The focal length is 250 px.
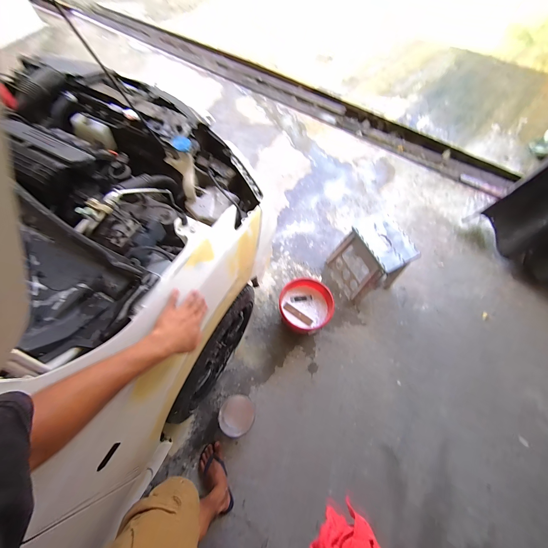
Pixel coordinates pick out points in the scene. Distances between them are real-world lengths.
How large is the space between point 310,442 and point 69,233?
1.31 m

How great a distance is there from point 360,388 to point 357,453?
28.9 cm

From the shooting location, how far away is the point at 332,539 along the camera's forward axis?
0.42 metres

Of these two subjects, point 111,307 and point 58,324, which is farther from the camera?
point 111,307

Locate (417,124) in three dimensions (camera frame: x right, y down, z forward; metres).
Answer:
(1.214, -1.262, 2.136)

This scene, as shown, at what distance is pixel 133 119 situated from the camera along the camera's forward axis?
952 millimetres

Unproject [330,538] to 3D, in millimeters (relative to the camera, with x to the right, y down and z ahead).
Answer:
(94, 440, 421)

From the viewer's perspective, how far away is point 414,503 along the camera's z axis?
3.774 feet

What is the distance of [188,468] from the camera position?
3.880 feet

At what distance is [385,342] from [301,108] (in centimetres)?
204.9

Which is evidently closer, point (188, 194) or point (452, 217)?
point (188, 194)

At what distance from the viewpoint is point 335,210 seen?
1812 millimetres

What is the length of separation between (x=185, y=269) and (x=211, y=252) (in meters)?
0.09

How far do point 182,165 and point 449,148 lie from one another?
2.23m

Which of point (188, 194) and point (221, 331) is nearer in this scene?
point (221, 331)

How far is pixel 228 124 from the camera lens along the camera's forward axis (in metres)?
2.12

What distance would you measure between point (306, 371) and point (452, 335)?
918mm

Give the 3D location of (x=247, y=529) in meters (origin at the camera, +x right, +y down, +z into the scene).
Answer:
(-0.116, 1.119, 1.111)

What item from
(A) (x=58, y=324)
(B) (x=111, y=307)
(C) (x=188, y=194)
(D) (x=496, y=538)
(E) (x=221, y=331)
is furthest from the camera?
(D) (x=496, y=538)

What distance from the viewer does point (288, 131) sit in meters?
2.13

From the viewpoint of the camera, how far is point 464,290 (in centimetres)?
159.8

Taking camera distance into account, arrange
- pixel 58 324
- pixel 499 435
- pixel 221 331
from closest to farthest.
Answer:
pixel 58 324, pixel 221 331, pixel 499 435

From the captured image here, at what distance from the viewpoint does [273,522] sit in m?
1.13
